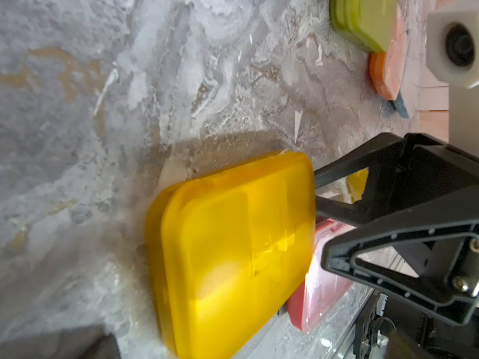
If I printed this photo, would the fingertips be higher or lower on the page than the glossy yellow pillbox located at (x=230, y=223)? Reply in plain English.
The fingertips are lower in the photo.
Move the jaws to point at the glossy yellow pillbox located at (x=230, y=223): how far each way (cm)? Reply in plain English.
Lining up the fingers on the glossy yellow pillbox located at (x=230, y=223) means moving them 0.7 cm to the left and 2.8 cm up.
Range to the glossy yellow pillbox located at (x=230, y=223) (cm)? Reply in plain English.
In this image, the depth of the glossy yellow pillbox located at (x=230, y=223) is roughly 10.6 cm.
